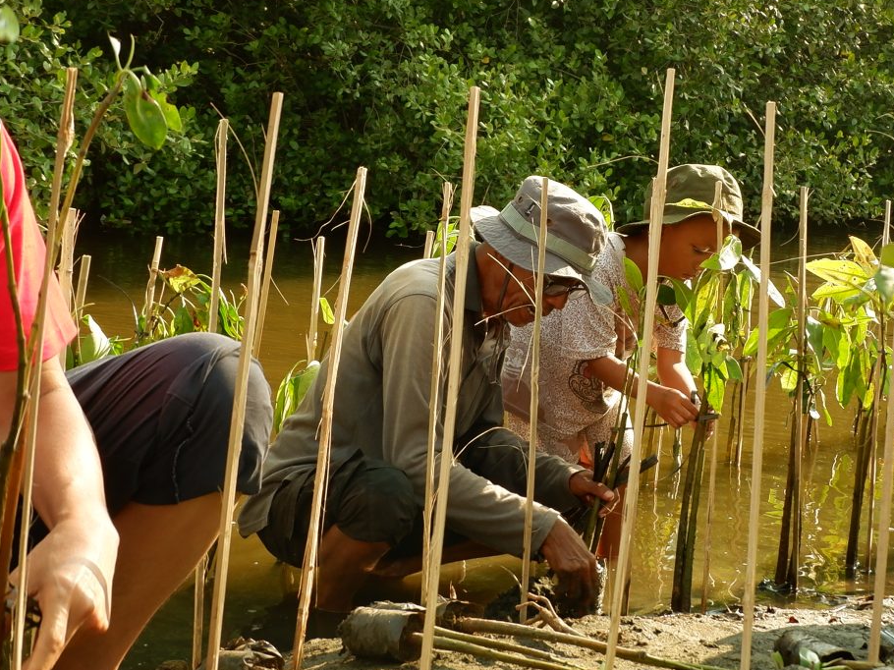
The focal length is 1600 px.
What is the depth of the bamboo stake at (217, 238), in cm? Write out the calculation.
Opposite edges: (223, 117), (214, 333)
Physical size ≈ 37.9 cm
Size in the image = √((223 − 214)² + (333 − 117)²) = 216 px
Depth = focal length × physical size / size in the image = 1600 × 37.9 / 216 = 280.7 cm
